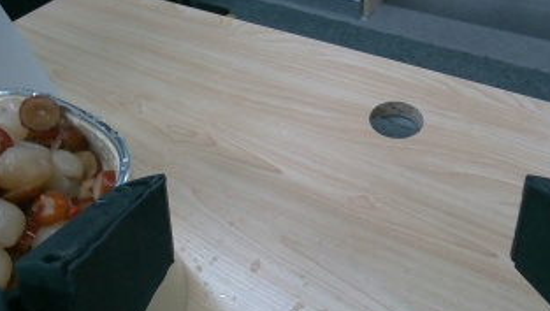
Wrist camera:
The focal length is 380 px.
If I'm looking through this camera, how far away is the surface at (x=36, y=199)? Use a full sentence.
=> Relative to the camera, the surface at (x=36, y=199) sits at a depth of 17.1 cm.
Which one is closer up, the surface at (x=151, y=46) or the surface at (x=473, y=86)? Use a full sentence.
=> The nearer to the camera, of the surface at (x=151, y=46) and the surface at (x=473, y=86), is the surface at (x=473, y=86).
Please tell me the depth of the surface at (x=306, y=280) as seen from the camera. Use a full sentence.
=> Relative to the camera, the surface at (x=306, y=280) sits at a depth of 26.0 cm.
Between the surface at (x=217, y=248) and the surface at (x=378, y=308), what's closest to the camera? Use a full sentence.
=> The nearer to the camera, of the surface at (x=217, y=248) and the surface at (x=378, y=308), is the surface at (x=378, y=308).
